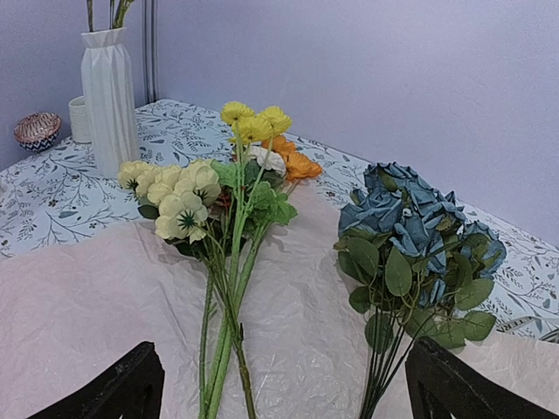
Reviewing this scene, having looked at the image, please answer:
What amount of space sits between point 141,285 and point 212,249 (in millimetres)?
88

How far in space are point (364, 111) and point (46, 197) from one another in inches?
23.09

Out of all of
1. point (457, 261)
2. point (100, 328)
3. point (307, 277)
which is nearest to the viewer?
point (100, 328)

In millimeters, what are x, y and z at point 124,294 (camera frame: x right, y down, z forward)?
(-165, 91, 275)

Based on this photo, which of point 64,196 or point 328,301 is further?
point 64,196

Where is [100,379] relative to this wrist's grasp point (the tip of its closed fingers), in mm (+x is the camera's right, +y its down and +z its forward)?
(-52, -4, -30)

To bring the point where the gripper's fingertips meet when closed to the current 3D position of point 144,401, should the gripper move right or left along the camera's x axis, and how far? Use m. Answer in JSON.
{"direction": "left", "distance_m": 0.048}

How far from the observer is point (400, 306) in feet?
0.924

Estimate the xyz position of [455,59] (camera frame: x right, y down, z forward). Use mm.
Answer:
(291, -247, 393)

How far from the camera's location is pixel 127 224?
357mm

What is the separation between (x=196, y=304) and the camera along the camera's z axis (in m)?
0.281

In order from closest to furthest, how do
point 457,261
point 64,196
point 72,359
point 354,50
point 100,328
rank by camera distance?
1. point 72,359
2. point 100,328
3. point 457,261
4. point 64,196
5. point 354,50

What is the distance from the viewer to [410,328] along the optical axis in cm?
27.3

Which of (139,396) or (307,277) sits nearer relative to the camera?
(139,396)

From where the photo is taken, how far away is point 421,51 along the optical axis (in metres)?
0.417

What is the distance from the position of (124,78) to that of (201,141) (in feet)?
0.736

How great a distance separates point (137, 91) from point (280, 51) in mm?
460

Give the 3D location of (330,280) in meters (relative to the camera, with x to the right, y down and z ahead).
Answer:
(0.057, 0.082, 0.329)

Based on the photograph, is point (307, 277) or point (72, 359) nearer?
point (72, 359)

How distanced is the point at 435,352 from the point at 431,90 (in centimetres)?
49.0

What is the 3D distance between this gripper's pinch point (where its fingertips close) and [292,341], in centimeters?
18.3

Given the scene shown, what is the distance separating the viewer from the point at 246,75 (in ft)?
2.027

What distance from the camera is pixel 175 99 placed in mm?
765

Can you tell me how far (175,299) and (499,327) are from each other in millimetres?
365

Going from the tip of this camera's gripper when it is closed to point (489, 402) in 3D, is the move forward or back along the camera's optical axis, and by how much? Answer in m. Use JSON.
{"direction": "back", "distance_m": 0.045}

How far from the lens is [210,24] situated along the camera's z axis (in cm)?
58.8

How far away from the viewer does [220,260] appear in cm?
30.0
